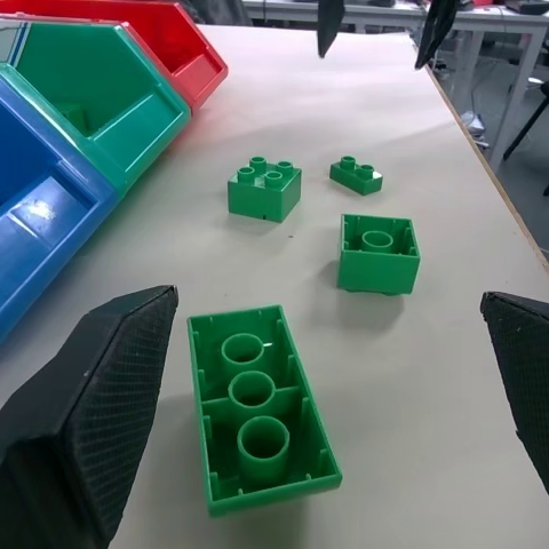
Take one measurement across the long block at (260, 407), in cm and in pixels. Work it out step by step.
Real size ≈ 2.8 cm
Endpoints: (198, 417), (313, 400)
Apparent size = √((313 - 198)² + (417 - 400)²) = 116 px
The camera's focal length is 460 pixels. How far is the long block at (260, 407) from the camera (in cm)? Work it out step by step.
Depth = focal length × real size / apparent size = 460 × 2.8 / 116 = 11.1 cm
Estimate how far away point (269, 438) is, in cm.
11.2
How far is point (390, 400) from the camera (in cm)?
14.8
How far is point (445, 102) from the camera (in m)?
0.418
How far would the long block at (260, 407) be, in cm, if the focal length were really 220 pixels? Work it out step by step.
Depth = focal length × real size / apparent size = 220 × 2.8 / 116 = 5.3 cm
